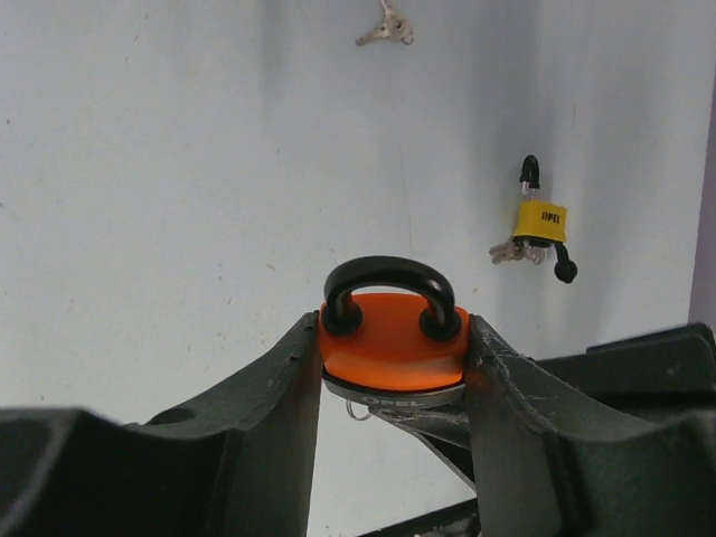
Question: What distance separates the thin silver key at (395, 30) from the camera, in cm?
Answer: 37.6

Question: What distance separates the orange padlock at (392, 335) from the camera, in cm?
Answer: 12.6

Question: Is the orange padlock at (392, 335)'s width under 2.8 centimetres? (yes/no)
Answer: No.

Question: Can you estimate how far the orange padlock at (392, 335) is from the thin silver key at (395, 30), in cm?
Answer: 32.3

